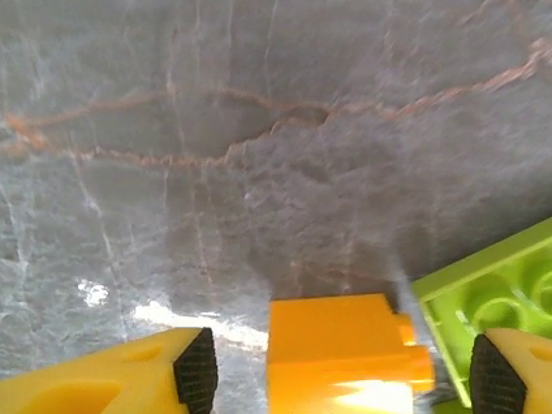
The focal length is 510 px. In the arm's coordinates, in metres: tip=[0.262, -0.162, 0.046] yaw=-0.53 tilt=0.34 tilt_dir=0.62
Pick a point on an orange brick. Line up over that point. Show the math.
Orange brick: at (331, 337)
Going straight down, the gripper lands at: (335, 319)
Error right in the image ≈ -0.001 m
Error up in the image ≈ -0.004 m
Image right, in the arm's axes = (cos(yaw), sin(yaw)) = (cos(-0.53), sin(-0.53)) = (0.863, -0.506)
Image up, in the arm's axes = (-sin(yaw), cos(yaw)) = (0.506, 0.863)
Move = error right * image right + error up * image up = -0.001 * (0.863, -0.506) + (-0.004) * (0.506, 0.863) = (-0.003, -0.003) m
Target = tip + move = (0.262, -0.162) + (-0.003, -0.003) = (0.259, -0.165) m
Length of the move = sqrt((-0.003)^2 + (-0.003)^2) = 0.004 m
Lined up before moving (within 0.02 m)? 0.004 < 0.02, so yes
